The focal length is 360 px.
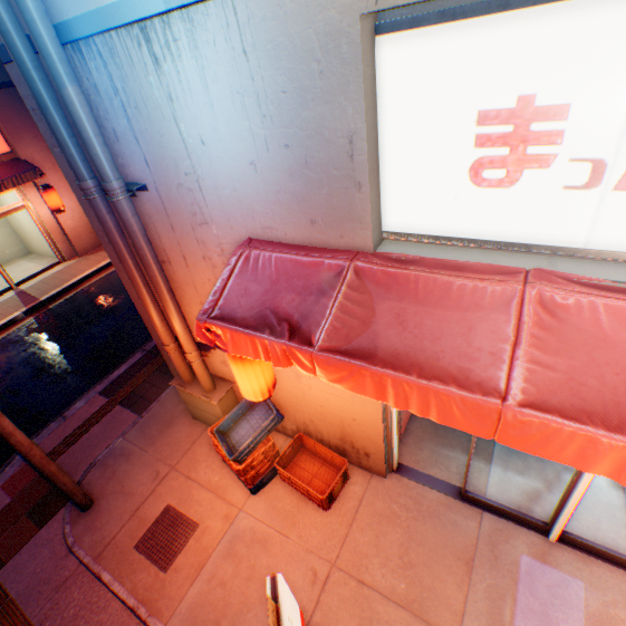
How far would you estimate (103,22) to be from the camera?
2.99 m

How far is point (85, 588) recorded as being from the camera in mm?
4757

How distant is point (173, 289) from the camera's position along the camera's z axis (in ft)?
16.8

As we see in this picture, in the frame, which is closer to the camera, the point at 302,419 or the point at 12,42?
the point at 12,42

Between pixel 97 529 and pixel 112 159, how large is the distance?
17.3 feet

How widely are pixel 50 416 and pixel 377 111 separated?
8.71 m

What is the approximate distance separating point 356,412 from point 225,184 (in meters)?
3.16

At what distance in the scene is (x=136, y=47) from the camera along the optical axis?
117 inches

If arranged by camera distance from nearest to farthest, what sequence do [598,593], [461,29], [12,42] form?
[461,29], [12,42], [598,593]

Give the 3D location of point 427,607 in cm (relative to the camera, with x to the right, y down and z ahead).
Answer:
(129, 332, 415)

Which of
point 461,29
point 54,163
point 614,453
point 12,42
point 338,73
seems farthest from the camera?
point 54,163

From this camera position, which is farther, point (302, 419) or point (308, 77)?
point (302, 419)

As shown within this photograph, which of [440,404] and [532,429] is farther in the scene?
[440,404]

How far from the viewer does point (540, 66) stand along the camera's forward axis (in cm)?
204

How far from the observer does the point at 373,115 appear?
2545 millimetres

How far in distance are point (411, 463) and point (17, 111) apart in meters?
15.1

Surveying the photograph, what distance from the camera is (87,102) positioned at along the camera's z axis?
3391mm

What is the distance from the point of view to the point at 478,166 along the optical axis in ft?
8.20

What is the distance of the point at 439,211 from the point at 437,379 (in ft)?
4.38

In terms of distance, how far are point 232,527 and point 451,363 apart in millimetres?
4334

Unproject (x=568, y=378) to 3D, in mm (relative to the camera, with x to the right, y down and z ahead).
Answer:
(1509, 386, 2161)

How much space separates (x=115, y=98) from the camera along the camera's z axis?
3448mm

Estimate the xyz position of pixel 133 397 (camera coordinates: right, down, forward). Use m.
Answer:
(-3.74, 1.75, 7.38)
